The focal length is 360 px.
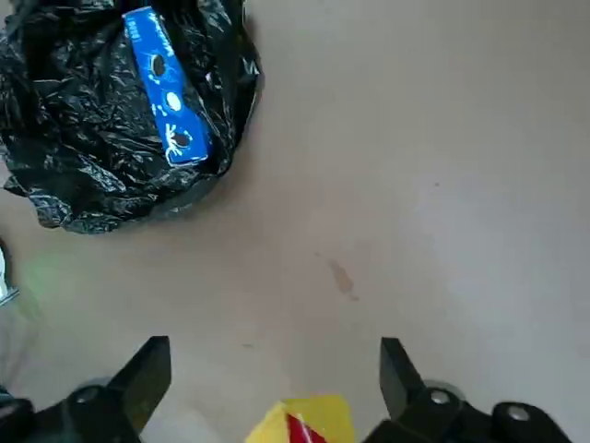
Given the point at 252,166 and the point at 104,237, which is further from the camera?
the point at 104,237

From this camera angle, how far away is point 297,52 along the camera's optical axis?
44.5cm

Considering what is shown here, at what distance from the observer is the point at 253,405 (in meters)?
0.653

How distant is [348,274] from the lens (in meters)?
0.543

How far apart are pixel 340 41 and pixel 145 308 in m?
0.509

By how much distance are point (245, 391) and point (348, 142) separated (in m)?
0.472

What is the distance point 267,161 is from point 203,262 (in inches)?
7.57

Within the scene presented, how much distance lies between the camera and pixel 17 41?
0.438 metres

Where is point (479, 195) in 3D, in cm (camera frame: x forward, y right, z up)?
(48.1, 24.8, 4.3)

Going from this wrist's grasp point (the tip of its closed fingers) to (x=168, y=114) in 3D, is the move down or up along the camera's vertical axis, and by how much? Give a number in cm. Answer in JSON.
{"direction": "up", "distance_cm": 18.5}

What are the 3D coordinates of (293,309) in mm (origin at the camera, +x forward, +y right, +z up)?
(574, -5, -133)

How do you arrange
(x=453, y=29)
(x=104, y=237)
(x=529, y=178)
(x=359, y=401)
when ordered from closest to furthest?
(x=453, y=29), (x=529, y=178), (x=104, y=237), (x=359, y=401)

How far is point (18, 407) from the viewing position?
9.2 centimetres

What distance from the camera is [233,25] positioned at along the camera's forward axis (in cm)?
38.5

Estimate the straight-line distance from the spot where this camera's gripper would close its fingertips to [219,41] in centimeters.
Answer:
34.0

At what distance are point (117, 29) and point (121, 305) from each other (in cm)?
42.1

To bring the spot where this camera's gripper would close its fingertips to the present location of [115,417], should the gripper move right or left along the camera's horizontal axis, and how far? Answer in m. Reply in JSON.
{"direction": "left", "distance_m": 0.034}

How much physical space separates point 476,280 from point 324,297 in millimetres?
225

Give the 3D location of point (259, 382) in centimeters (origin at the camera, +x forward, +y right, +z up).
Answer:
(63.3, -6.6, -27.7)

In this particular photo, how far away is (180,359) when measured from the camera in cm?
63.4

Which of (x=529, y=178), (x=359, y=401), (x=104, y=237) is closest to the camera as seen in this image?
(x=529, y=178)

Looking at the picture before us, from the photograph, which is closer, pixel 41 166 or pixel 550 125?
pixel 550 125

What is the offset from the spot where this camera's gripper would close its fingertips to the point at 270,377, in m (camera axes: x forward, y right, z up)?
(0.470, -0.037, -0.213)

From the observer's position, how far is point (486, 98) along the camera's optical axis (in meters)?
0.440

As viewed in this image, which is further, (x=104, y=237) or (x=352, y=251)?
(x=104, y=237)

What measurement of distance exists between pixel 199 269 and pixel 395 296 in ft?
1.014

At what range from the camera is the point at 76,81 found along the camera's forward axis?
0.481m
